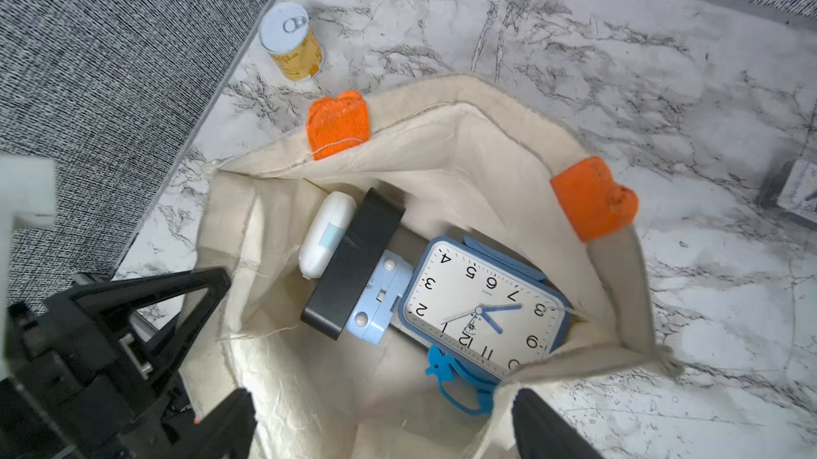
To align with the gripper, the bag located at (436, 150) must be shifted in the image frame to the left.
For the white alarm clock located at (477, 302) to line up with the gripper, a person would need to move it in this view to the left.
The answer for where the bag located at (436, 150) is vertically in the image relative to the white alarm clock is up.
